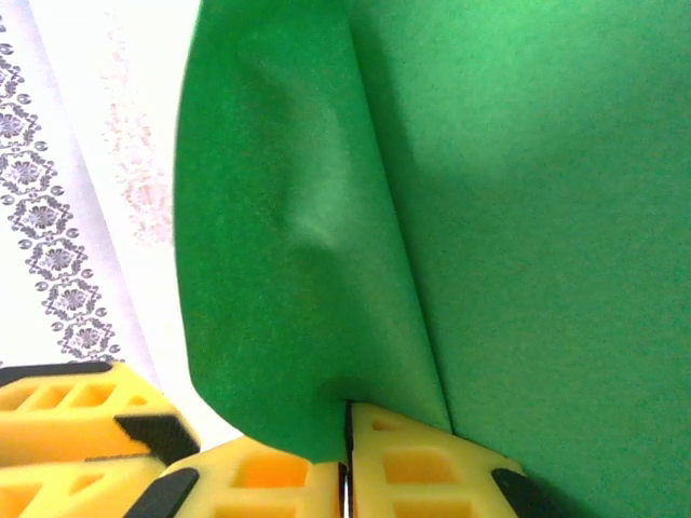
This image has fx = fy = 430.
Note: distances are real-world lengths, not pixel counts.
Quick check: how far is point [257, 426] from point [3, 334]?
Around 25.7 in.
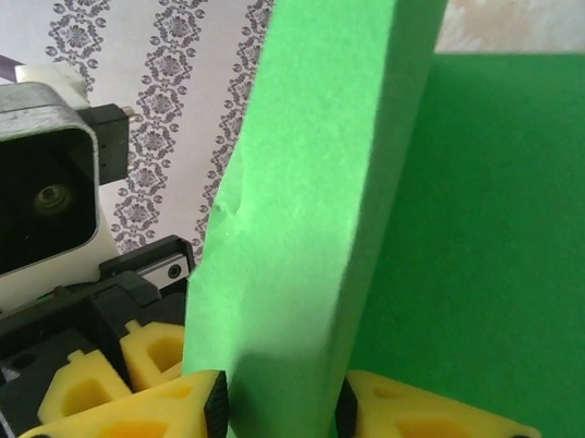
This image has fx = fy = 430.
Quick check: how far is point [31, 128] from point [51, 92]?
Around 0.7 in.
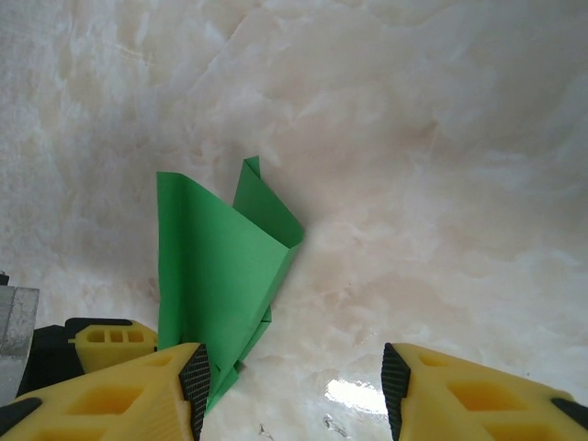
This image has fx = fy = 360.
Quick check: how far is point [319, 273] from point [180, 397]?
Around 4.8 in.
